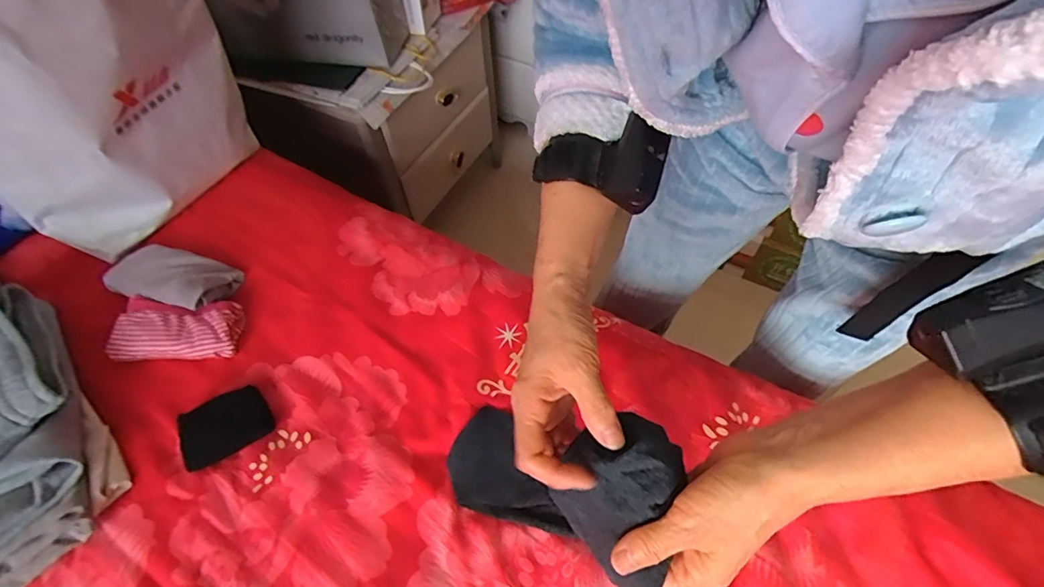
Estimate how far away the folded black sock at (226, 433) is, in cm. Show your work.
Edge pixels: (180, 450), (268, 403)
True size ~ 10.3 cm
Size in pixels = sqrt((268 - 180)**2 + (450 - 403)**2) = 100 px
Focal length ~ 490 px
Distance from the camera = focal length * true size / size in pixels = 490 * 10.3 / 100 = 50.5 cm
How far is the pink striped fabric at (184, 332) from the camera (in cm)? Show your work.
Edge pixels: (112, 328), (244, 328)
True size ~ 15.0 cm
Size in pixels = 244 - 112 = 132 px
Distance from the camera = focal length * true size / size in pixels = 490 * 15.0 / 132 = 55.7 cm
